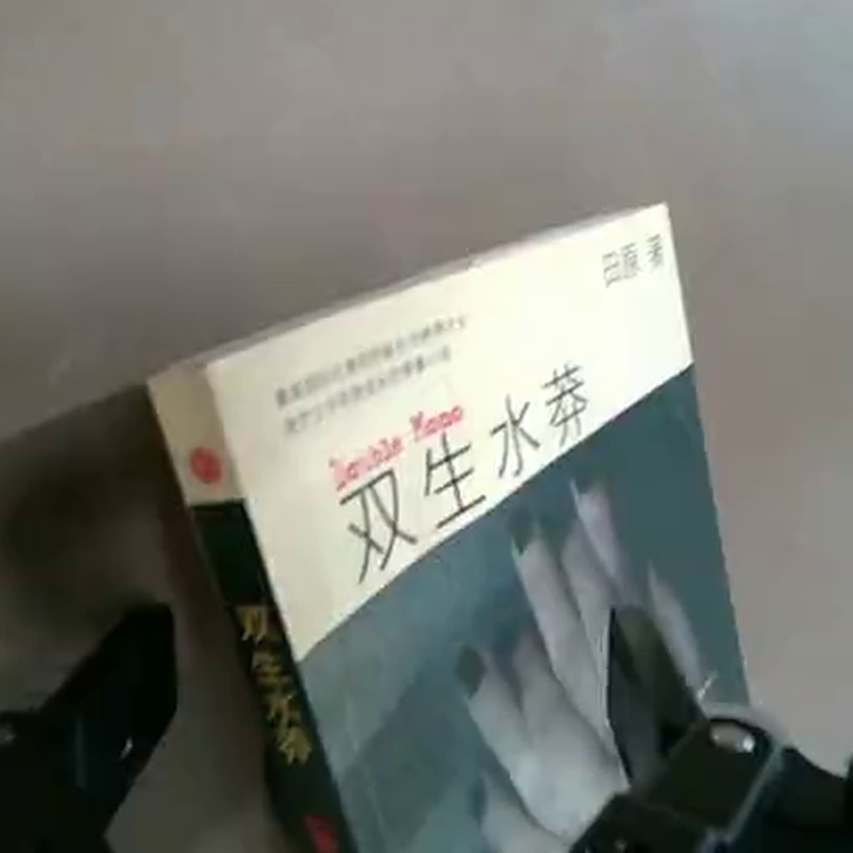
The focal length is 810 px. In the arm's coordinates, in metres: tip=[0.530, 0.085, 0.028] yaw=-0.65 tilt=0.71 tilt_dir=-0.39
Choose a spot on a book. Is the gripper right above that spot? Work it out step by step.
Book: pixel (486, 542)
Spot straight below the gripper: (395, 625)
Gap right in the picture ~ 0.023 m
Gap up in the picture ~ 0.014 m
Picture right, in the arm's axes = (cos(yaw), sin(yaw)) = (cos(-0.65), sin(-0.65)) = (0.796, -0.605)
Picture up, in the arm's axes = (-sin(yaw), cos(yaw)) = (0.605, 0.796)
Move = gap right * picture right + gap up * picture up = 0.023 * (0.796, -0.605) + 0.014 * (0.605, 0.796) = (0.027, -0.003) m
New position = tip + move = (0.530, 0.085) + (0.027, -0.003) = (0.557, 0.082) m
Distance to move = sqrt(0.027**2 + (-0.003)**2) = 0.027 m
Lined up (within 0.02 m)? 0.027 >= 0.02, so no
